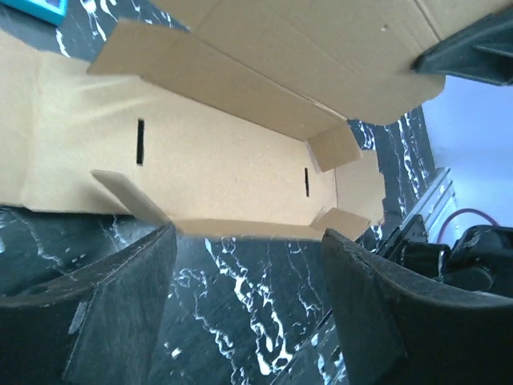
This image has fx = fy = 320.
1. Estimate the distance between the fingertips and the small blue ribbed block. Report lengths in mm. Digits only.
172
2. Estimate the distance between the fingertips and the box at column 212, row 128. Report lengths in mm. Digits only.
124
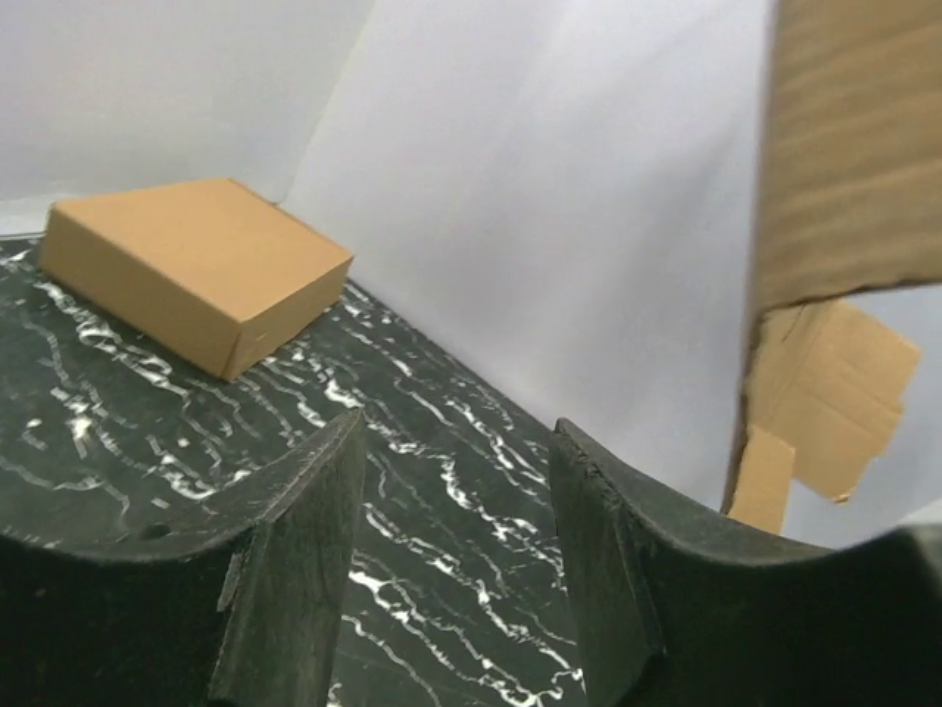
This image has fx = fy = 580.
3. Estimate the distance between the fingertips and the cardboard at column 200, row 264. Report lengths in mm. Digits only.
431
